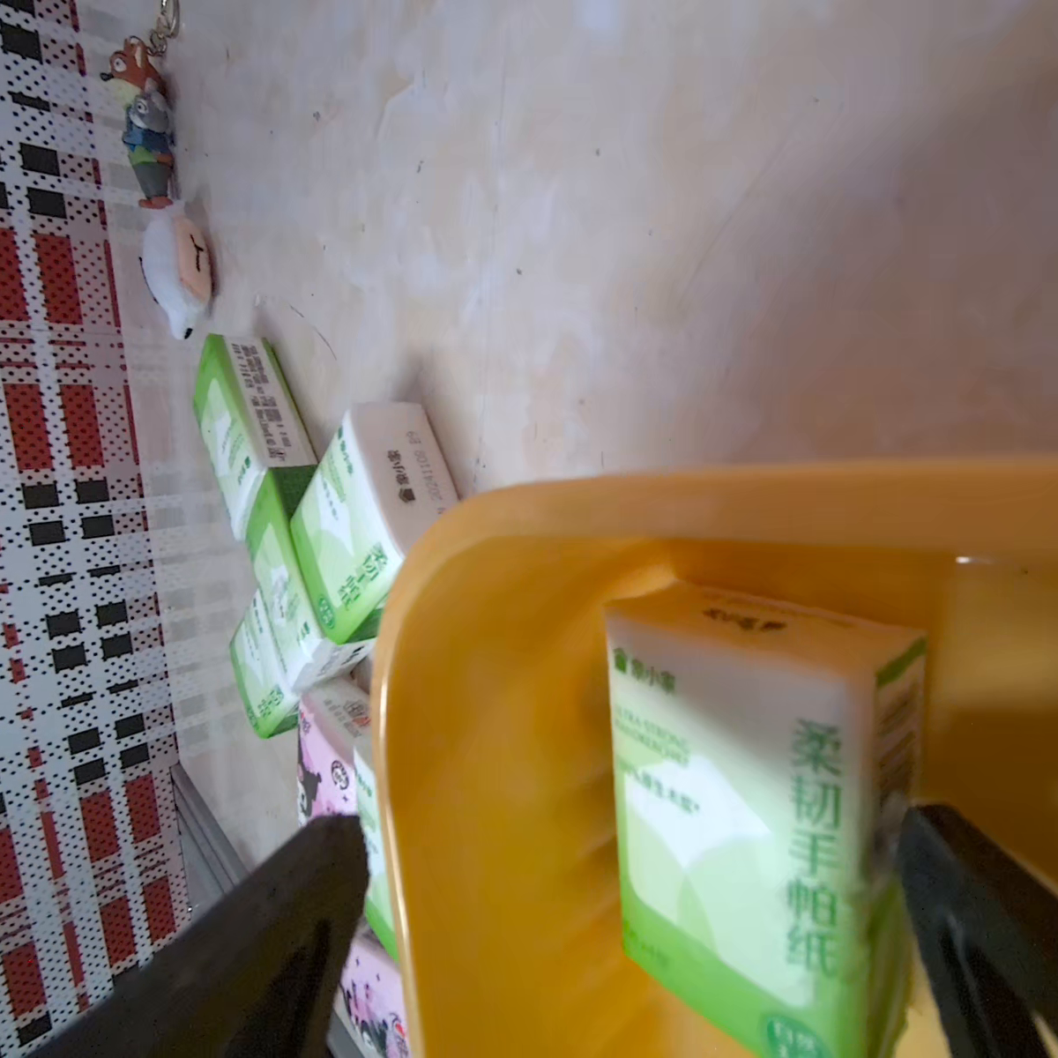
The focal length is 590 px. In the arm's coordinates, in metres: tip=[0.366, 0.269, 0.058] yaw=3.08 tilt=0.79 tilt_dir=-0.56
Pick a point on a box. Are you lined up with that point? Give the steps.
Box: at (769, 696)
Going straight down, the gripper lands at: (664, 827)
Offset right in the picture ≈ 0.020 m
Offset up in the picture ≈ 0.028 m
Picture right, in the arm's axes = (cos(yaw), sin(yaw)) = (cos(3.08), sin(3.08)) = (-0.998, 0.062)
Picture up, in the arm's axes = (-sin(yaw), cos(yaw)) = (-0.062, -0.998)
Move = offset right × picture right + offset up × picture up = 0.020 × (-0.998, 0.062) + 0.028 × (-0.062, -0.998) = (-0.022, -0.027) m
New position = tip + move = (0.366, 0.269) + (-0.022, -0.027) = (0.344, 0.242) m
Distance to move = √((-0.022)² + (-0.027)²) = 0.035 m
Lined up (within 0.02 m)? 0.035 ≥ 0.02, so no
